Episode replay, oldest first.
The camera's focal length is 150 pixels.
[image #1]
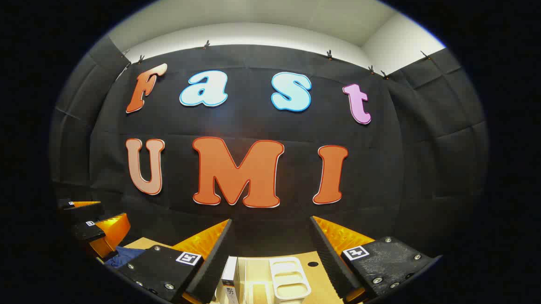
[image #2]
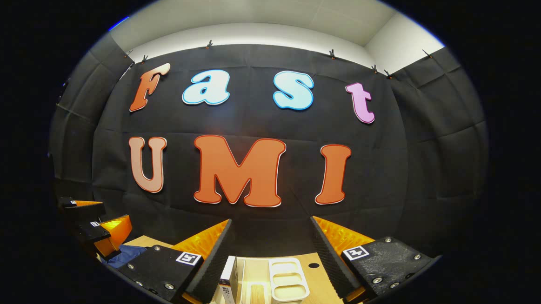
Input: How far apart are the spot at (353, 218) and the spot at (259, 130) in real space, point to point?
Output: 622 millimetres
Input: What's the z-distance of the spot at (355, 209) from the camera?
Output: 588 millimetres
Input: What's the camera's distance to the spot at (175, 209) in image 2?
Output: 514 millimetres
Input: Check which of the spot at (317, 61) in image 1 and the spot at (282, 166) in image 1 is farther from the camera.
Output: the spot at (317, 61) in image 1
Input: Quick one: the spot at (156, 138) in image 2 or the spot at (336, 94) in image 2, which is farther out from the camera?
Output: the spot at (336, 94) in image 2
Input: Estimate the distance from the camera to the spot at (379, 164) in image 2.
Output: 626 millimetres
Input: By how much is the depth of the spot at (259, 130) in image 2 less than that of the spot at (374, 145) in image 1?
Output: 105 millimetres
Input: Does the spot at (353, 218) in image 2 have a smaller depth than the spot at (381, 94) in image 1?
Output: yep
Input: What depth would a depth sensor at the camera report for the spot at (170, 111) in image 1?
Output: 532 millimetres
